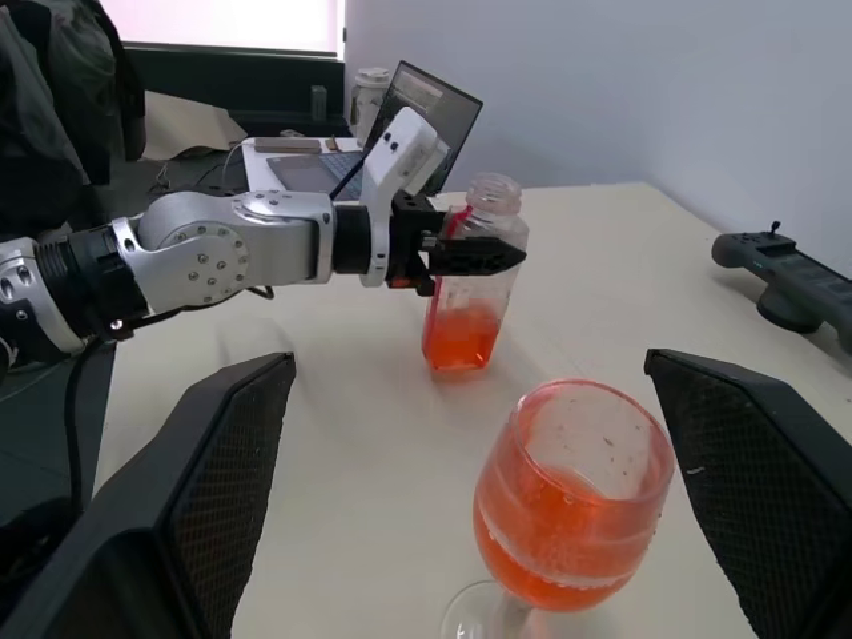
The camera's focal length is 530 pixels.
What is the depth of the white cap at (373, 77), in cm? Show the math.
Actual span: about 7.5 cm
Edge pixels: (356, 77), (389, 77)
Apparent span = 389 - 356 = 33 px
Depth = focal length * actual span / apparent span = 530 * 7.5 / 33 = 120.5 cm
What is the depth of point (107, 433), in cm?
36.9
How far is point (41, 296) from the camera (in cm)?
28.0
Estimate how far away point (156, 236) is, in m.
0.295
